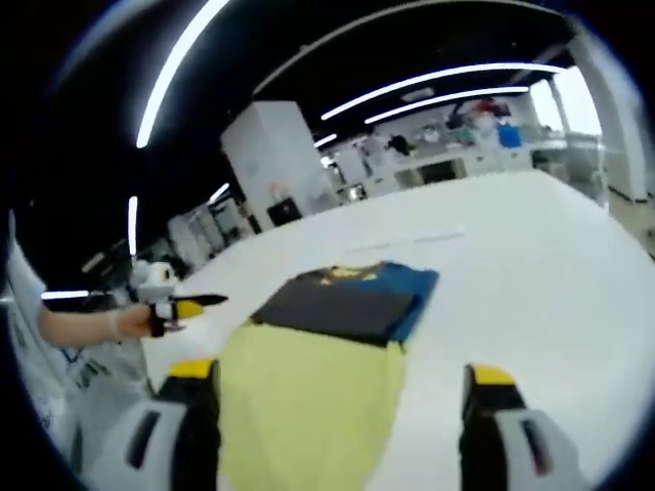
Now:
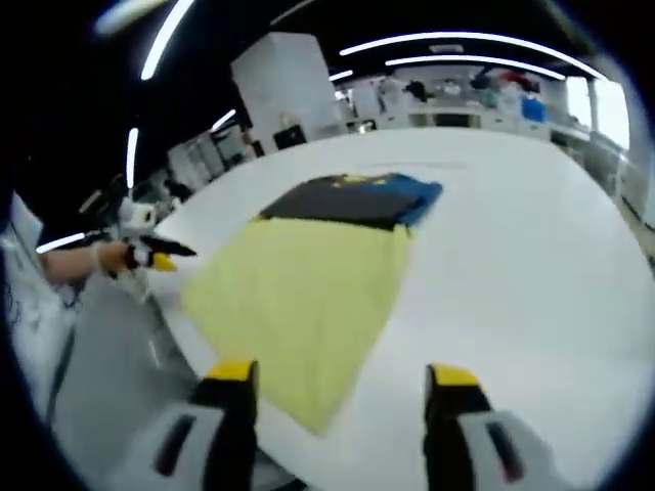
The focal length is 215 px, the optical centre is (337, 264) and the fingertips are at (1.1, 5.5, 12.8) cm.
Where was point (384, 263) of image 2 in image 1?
[378, 392]
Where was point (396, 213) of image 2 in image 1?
[388, 326]
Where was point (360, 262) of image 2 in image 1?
[354, 391]
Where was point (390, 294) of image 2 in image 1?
[385, 427]
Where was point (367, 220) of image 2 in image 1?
[359, 336]
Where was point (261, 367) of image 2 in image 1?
out of view
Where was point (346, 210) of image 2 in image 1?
[337, 321]
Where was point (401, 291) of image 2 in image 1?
[398, 418]
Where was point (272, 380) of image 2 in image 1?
out of view
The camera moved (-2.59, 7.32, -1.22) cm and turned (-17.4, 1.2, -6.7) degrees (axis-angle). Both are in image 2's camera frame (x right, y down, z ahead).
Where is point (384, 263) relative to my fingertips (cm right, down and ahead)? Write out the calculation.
Same point in image 1: (378, 392)
Lens distortion: too large to triangulate
Depth by eye: about 23.5 cm
Right of the camera = (x - centre x) * depth / focal length = (384 - 337) * 23.5 / 215 = 5.1 cm
Down from the camera = (y - centre y) * depth / focal length = (263 - 264) * 23.5 / 215 = -0.1 cm
From the fingertips = (right, down, depth) - fingertips = (5.1, -0.1, 23.5) - (1.1, 5.5, 12.8) = (4.0, -5.6, 10.7) cm
Would closing now pinch that exact spot? no
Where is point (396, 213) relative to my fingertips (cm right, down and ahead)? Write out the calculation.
Same point in image 1: (388, 326)
Lens distortion: too large to triangulate
Depth by eye: about 28.8 cm
Right of the camera: about 8.3 cm
Down from the camera: about -7.2 cm
From the fingertips = (right, down, depth) - fingertips = (8.3, -7.2, 28.8) - (1.1, 5.5, 12.8) = (7.2, -12.7, 16.0) cm
Would closing now pinch that exact spot? no
